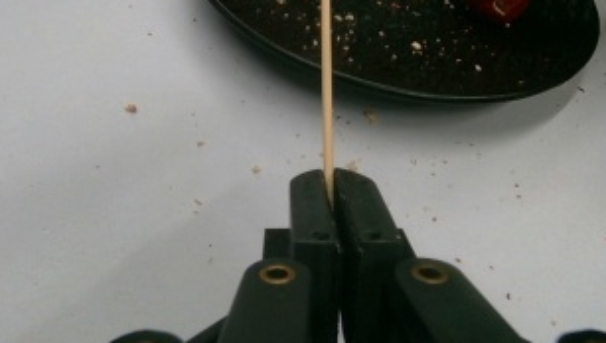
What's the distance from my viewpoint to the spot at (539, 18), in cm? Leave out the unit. 22.4
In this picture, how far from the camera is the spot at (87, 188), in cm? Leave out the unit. 14.4
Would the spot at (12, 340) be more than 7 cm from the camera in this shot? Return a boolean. True
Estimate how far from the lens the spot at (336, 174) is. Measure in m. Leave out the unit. 0.104
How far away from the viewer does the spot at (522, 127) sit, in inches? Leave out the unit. 7.7
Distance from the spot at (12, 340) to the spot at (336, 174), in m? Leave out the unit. 0.100
